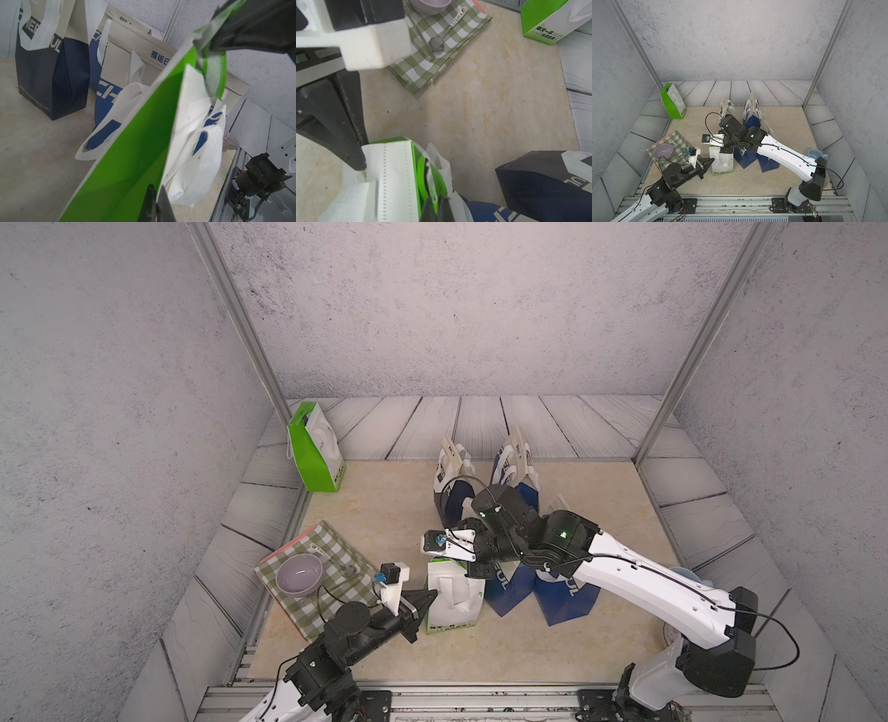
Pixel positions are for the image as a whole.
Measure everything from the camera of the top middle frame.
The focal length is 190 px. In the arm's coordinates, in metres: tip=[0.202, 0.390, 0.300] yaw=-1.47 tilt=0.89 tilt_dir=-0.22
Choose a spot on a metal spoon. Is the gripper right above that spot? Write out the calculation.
Metal spoon: at (436, 45)
Where the gripper would land: (380, 179)
Offset right in the picture ~ 0.086 m
Offset up in the picture ~ 0.257 m
Picture right, in the arm's axes = (cos(yaw), sin(yaw)) = (cos(-1.47), sin(-1.47)) = (0.101, -0.995)
Picture up, in the arm's axes = (-sin(yaw), cos(yaw)) = (0.995, 0.101)
Move = offset right * picture right + offset up * picture up = 0.086 * (0.101, -0.995) + 0.257 * (0.995, 0.101) = (0.264, -0.060) m
Target = tip + move = (0.202, 0.390) + (0.264, -0.060) = (0.466, 0.330) m
Length of the move = sqrt(0.264**2 + (-0.060)**2) = 0.271 m
Lined up (within 0.02 m)? 0.271 >= 0.02, so no
